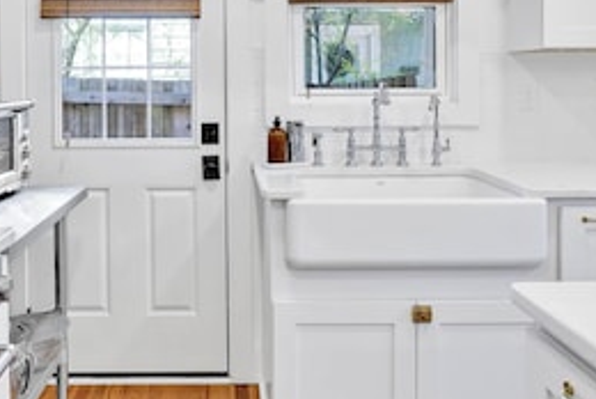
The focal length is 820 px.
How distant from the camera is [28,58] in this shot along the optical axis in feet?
10.4

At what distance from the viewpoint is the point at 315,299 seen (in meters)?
2.61

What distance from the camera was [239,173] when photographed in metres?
3.29

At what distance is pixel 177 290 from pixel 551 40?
67.4 inches

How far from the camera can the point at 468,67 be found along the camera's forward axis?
3.32 m

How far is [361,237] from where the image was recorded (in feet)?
8.37

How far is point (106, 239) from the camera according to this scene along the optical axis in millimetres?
3281

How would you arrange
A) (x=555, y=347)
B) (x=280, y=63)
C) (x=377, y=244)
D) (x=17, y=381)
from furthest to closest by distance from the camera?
1. (x=280, y=63)
2. (x=377, y=244)
3. (x=17, y=381)
4. (x=555, y=347)

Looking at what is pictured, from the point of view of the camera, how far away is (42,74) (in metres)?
3.20

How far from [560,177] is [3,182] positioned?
185cm

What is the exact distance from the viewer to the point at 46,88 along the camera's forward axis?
3.21 meters

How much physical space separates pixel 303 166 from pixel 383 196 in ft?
1.07

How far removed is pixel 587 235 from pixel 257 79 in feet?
4.39

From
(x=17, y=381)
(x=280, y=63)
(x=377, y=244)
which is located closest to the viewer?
(x=17, y=381)

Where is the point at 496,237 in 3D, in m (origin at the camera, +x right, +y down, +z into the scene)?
(0.60, 0.11, 2.60)

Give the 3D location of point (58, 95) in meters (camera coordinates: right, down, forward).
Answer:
(-0.97, -0.42, 3.23)

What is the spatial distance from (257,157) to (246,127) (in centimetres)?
13

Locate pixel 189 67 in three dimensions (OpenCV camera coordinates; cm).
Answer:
(-44, -53, 326)

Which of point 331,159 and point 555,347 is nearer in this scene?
point 555,347

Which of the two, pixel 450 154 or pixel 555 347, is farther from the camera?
pixel 450 154

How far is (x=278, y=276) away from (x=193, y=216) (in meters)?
0.81

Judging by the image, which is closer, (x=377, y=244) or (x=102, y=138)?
(x=377, y=244)

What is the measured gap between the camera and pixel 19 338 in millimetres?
2472
